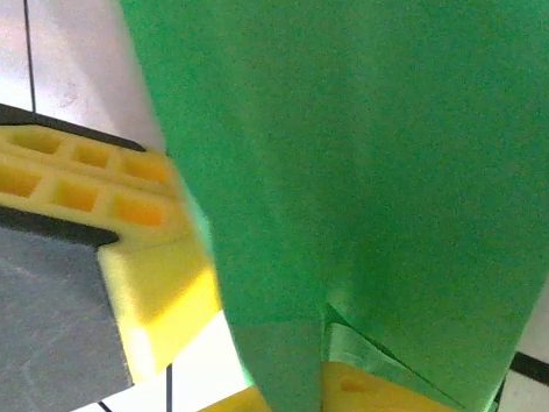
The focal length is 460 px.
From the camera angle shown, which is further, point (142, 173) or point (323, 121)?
point (142, 173)

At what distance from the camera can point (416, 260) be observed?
82 mm

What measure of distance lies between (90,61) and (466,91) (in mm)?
135

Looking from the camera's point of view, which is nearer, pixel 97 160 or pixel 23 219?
pixel 23 219

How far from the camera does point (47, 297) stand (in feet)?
0.28

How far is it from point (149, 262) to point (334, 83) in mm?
49

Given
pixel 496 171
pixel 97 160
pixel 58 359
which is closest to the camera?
pixel 496 171

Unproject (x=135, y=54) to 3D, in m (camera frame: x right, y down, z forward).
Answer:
(-0.041, -0.045, 0.142)

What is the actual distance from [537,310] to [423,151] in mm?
32

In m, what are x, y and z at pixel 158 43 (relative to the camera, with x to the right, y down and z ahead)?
(-0.032, -0.045, 0.132)

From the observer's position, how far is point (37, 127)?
11.6cm

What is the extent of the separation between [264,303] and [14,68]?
18.0 cm

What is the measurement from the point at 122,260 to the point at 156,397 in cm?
10.5

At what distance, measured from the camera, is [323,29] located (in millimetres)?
89

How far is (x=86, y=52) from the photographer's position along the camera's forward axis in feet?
0.54

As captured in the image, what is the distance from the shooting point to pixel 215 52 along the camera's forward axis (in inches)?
4.51

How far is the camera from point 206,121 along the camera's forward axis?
121mm

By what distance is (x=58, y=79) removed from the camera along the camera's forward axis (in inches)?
7.17

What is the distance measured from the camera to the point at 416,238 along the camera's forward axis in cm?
8.2

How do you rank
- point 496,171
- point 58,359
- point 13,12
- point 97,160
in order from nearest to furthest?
point 496,171 → point 58,359 → point 97,160 → point 13,12

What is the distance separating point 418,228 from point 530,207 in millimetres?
19

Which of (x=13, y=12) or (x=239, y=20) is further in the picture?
(x=13, y=12)

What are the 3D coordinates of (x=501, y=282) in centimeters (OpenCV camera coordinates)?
(3.8, 1.3, 7.3)
